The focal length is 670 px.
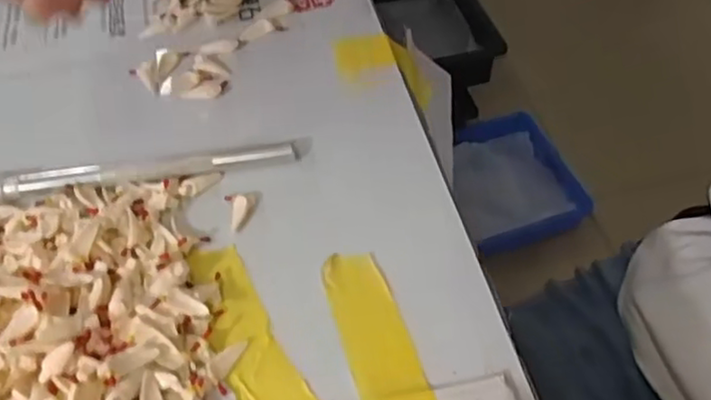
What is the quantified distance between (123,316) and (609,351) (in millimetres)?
250

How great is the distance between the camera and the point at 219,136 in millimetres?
261

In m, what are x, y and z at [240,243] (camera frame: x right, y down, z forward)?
(-0.039, 0.014, 0.231)

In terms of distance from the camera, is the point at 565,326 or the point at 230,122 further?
the point at 565,326

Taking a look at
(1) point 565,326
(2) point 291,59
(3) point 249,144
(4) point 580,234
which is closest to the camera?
(3) point 249,144

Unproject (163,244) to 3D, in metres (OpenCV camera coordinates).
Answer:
(-0.063, 0.014, 0.227)

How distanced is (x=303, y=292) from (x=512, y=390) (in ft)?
0.234

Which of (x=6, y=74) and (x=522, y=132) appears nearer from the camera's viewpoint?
(x=6, y=74)

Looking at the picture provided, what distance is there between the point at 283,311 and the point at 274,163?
6.1cm

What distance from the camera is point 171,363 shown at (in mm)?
198

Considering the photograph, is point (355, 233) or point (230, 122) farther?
point (230, 122)

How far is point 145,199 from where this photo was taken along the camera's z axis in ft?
0.798

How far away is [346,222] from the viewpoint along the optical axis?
0.235 m

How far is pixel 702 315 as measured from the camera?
12.85 inches

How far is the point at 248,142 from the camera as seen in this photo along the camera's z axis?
260 millimetres

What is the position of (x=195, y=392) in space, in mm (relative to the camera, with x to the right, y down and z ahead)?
(-45, 54, 196)

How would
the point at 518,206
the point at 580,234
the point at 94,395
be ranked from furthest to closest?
1. the point at 518,206
2. the point at 580,234
3. the point at 94,395

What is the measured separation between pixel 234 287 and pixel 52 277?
5.4cm

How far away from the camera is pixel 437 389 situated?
197 mm

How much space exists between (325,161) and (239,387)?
3.53 inches

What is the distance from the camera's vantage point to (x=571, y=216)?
3.532 feet

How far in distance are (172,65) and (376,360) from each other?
155 mm

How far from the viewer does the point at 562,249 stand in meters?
1.077
